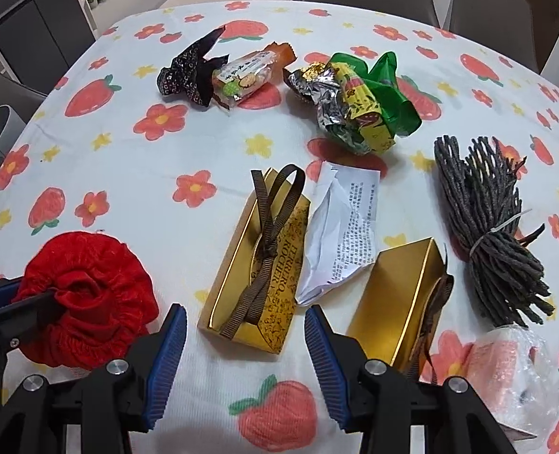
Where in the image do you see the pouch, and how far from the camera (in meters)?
(92, 293), 0.113 meters

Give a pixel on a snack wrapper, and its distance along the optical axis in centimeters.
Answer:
(249, 74), 25.1 centimeters

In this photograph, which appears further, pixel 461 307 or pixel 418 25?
pixel 418 25

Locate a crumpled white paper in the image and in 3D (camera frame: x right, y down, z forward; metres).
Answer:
(345, 237), at (0.044, 0.006, 0.192)

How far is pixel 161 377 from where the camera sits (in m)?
0.077

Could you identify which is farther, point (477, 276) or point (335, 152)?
point (335, 152)

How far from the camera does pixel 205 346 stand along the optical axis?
0.166m

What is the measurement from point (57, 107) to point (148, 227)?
26.2cm

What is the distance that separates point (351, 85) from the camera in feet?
0.606

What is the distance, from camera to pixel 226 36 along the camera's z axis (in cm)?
33.3

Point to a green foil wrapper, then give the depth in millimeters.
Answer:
(359, 104), 176 millimeters

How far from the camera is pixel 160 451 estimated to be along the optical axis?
0.132 meters

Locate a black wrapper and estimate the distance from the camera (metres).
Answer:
(192, 70), 0.236 metres

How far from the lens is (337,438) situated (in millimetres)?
141

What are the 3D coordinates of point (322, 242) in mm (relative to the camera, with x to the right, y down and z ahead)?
(26, 9, 176)

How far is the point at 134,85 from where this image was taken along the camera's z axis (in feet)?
0.943

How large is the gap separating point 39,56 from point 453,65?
214.4cm

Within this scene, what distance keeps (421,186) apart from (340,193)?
3.29 inches

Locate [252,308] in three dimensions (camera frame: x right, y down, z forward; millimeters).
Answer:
(-12, 39, 136)

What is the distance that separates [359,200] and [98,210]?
20.5 cm

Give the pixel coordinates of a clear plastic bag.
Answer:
(516, 375)

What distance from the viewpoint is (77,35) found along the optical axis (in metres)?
1.450

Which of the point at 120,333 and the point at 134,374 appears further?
the point at 120,333
